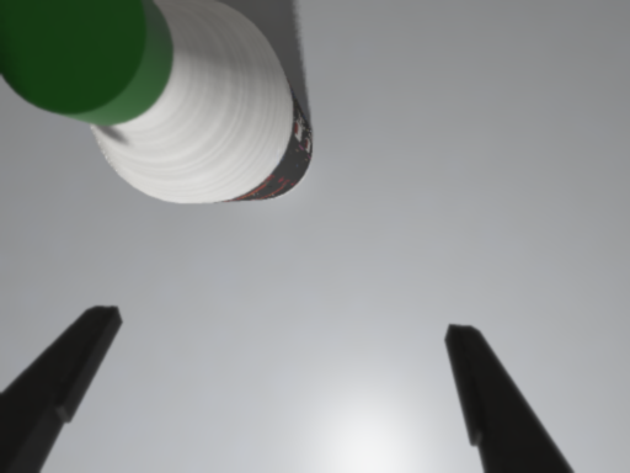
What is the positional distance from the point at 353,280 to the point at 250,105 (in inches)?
7.12

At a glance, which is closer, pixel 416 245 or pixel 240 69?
pixel 240 69

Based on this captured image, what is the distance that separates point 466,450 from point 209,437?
17.2 cm

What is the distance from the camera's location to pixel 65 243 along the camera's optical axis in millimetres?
298

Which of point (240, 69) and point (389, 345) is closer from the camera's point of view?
point (240, 69)

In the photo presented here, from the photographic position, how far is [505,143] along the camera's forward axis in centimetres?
27.5

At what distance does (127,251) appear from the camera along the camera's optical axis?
29.6cm

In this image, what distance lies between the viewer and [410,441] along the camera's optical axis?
296 millimetres

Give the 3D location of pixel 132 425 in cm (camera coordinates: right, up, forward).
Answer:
(-12.6, -13.0, 30.7)

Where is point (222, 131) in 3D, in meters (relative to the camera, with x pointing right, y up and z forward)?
(-0.025, 0.028, 0.120)

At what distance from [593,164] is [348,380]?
20.4 cm

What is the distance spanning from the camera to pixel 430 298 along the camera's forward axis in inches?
11.28

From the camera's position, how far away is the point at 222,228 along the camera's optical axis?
0.291 meters

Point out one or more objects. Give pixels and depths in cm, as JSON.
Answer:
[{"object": "bottle", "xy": [201, 107], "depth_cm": 11.1}]

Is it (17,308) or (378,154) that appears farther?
(17,308)

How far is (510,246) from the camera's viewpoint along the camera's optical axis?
28.1 centimetres

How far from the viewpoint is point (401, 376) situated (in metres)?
0.292

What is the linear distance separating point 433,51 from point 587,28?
9.1 cm
